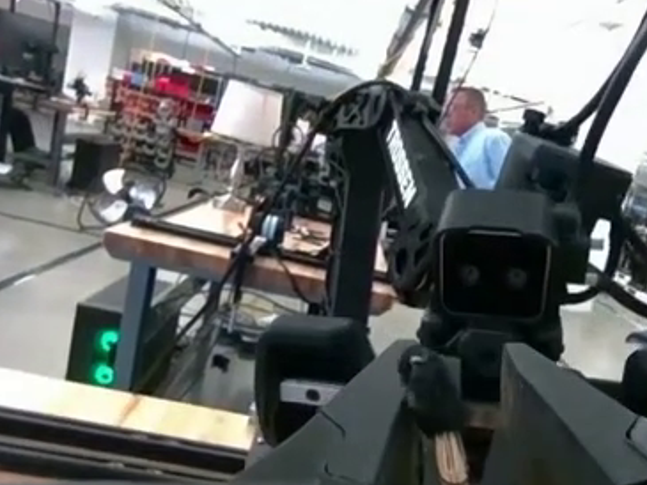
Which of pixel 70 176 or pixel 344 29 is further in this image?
pixel 70 176

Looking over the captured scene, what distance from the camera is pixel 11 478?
550 millimetres

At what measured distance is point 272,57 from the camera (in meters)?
5.17

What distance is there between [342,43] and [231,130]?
10.143ft

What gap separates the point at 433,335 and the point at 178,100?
207.89 inches

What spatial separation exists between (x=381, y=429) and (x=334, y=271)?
1.587ft

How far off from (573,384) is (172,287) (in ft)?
6.65

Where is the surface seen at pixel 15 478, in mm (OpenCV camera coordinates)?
(-271, 212, 550)

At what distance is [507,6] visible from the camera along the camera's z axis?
423.2 cm

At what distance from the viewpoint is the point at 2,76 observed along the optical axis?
5.38 metres

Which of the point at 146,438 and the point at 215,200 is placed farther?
the point at 215,200

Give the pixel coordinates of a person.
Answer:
(472, 126)

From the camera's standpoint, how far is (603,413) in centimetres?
7.0

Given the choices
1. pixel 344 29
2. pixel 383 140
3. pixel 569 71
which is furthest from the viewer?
pixel 344 29

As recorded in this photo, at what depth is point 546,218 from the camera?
0.22m

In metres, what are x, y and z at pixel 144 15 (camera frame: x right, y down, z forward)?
(-1.495, -1.945, 5.326)

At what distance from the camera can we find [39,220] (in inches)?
189.89

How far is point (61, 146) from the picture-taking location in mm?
5431
